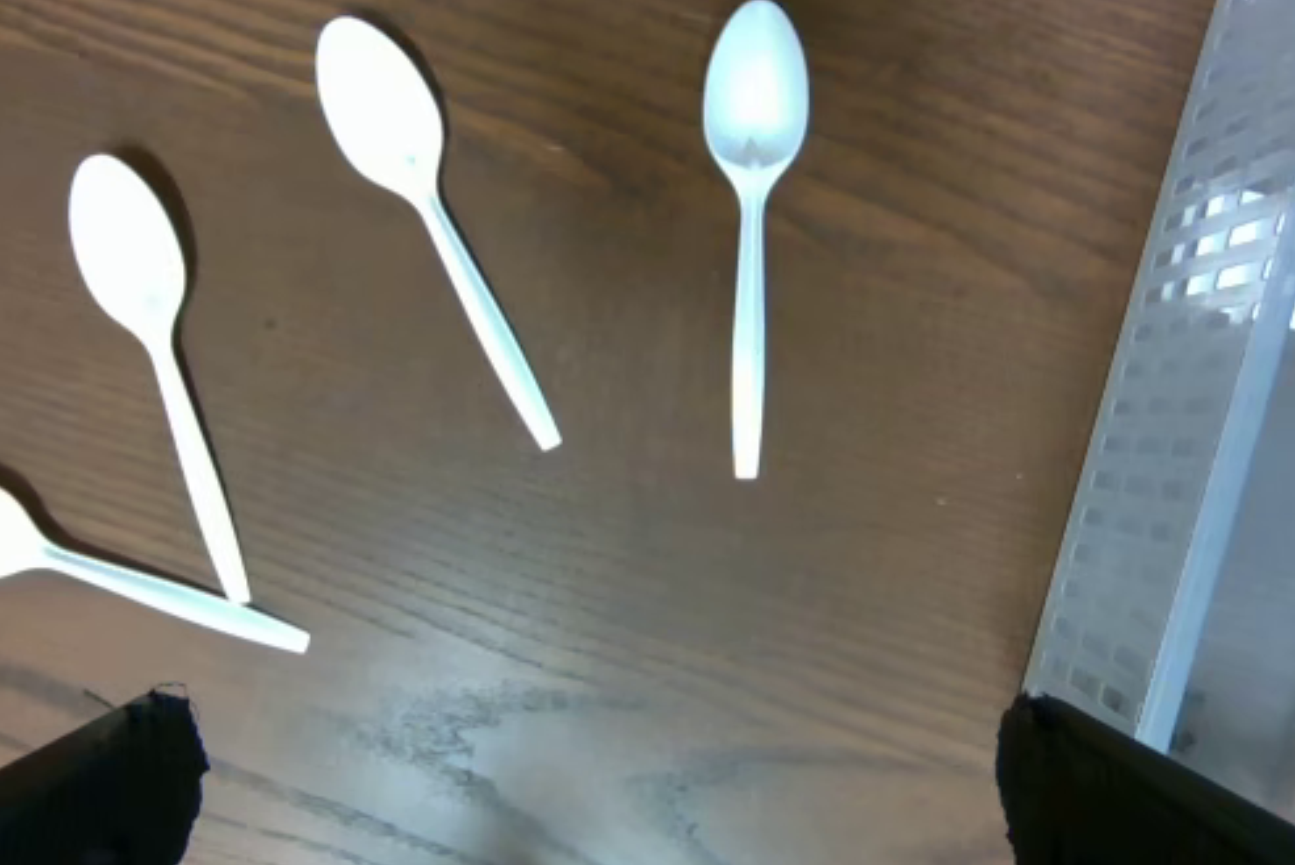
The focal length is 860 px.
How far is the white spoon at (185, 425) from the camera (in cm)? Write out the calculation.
Actual size ≈ 17.1 cm
Opposite edges: (95, 155), (245, 604)
Apparent size = √((245 - 95)² + (604 - 155)²) = 473 px
Distance = focal length × actual size / apparent size = 860 × 17.1 / 473 = 31.1 cm
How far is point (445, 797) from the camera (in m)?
0.322
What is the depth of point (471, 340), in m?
0.316
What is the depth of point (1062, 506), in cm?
31.7
